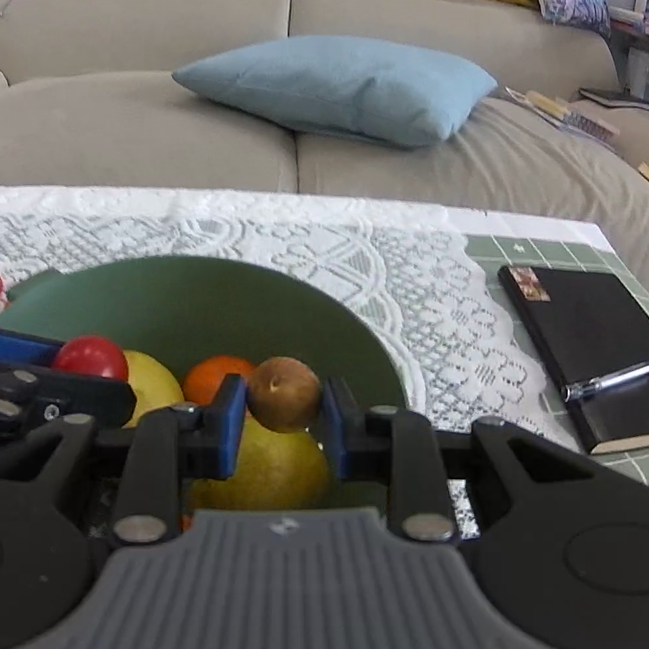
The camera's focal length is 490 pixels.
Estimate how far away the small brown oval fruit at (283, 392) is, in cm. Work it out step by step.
Real size: about 2.1 cm
Endpoints: (283, 357), (283, 432)
Apparent size = 432 - 357 = 75 px
Depth = focal length * real size / apparent size = 490 * 2.1 / 75 = 13.7 cm
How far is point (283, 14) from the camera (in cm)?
111.1
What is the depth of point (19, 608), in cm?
3.7
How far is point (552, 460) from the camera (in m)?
0.074
